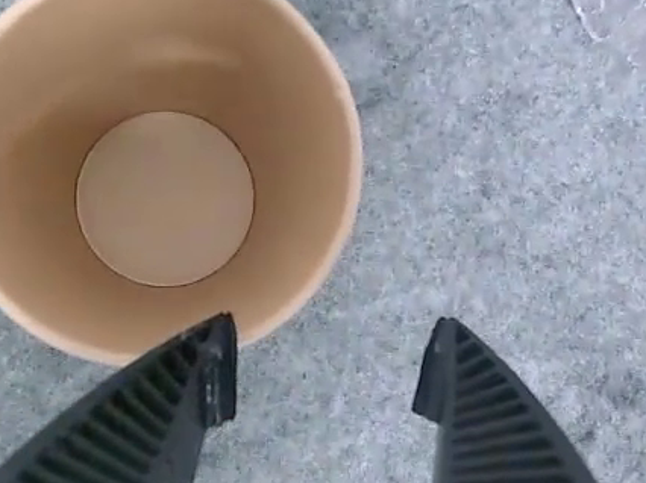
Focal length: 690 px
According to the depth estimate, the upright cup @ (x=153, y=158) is 20 cm from the camera.
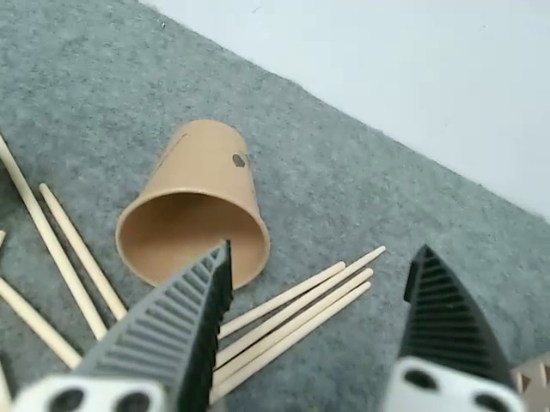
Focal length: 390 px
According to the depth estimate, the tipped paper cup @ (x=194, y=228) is 22 cm from the camera.
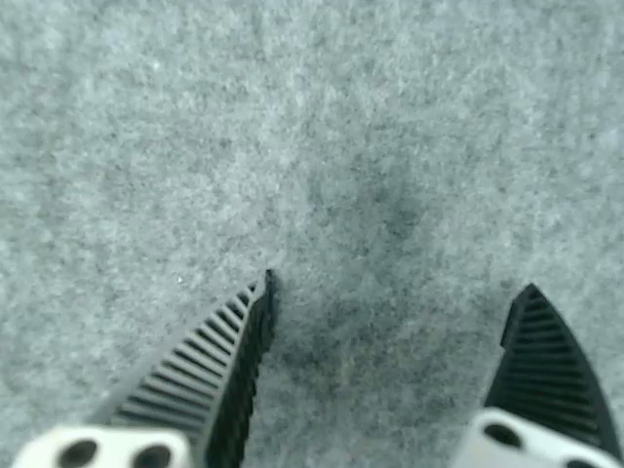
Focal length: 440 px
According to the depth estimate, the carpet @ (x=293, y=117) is 12 cm from the camera.
